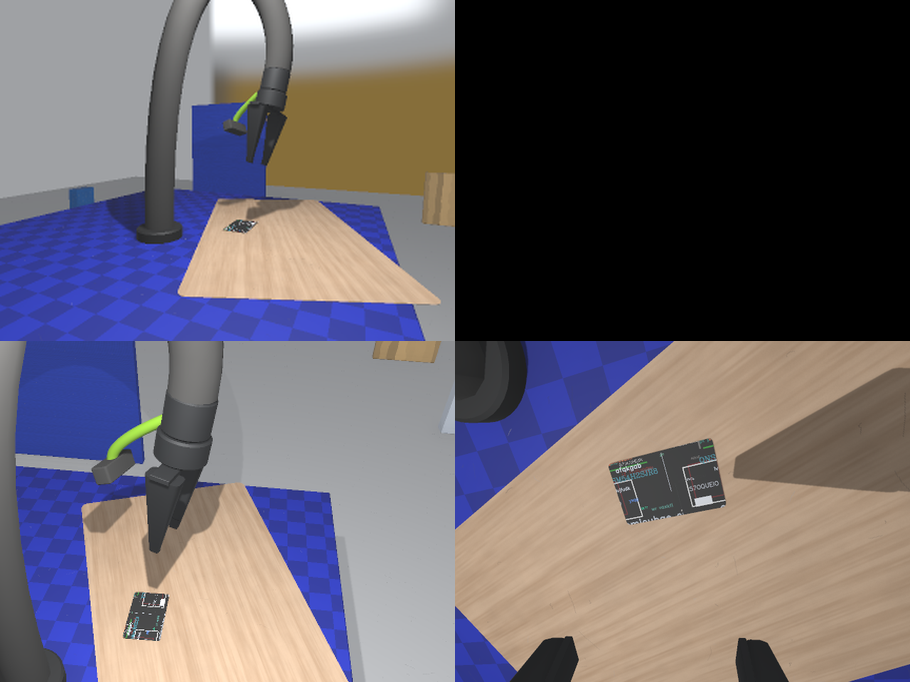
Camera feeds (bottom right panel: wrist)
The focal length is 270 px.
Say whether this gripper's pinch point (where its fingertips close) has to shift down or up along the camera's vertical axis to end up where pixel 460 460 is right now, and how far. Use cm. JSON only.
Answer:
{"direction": "up", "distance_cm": 9.2}

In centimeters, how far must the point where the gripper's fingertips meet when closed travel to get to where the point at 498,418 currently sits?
22.3

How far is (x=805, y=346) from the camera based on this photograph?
171mm

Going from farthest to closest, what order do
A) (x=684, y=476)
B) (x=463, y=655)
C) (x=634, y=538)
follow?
(x=463, y=655), (x=634, y=538), (x=684, y=476)

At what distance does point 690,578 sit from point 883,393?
0.635ft

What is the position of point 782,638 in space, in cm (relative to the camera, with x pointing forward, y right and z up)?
(24.4, 9.0, -11.5)

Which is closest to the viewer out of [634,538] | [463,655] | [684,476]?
[684,476]

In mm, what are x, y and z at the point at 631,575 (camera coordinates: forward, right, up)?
(250, -47, -59)

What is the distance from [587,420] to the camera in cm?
21.1

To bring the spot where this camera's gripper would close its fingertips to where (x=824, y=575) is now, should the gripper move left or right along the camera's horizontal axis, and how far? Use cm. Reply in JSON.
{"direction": "right", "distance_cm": 12.4}

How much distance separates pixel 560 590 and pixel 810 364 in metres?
0.285

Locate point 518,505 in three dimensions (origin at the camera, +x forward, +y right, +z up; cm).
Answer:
(24.7, -15.0, 0.6)

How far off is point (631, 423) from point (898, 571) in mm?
234

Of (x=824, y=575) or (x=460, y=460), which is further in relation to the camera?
(x=460, y=460)

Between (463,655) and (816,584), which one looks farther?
(463,655)

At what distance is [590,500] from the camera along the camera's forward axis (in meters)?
0.233

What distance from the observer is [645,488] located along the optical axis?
0.220 metres

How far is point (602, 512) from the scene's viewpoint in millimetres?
234

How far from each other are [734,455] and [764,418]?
32 mm

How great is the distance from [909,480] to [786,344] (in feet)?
0.409

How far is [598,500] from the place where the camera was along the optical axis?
0.232m

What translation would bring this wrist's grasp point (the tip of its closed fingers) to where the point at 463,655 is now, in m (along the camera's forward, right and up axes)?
(0.242, -0.260, -0.132)

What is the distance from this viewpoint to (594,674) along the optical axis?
302 mm

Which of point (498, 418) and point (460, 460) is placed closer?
point (498, 418)

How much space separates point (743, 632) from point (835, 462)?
0.166 metres

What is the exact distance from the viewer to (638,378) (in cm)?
19.4

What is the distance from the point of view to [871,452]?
7.24 inches
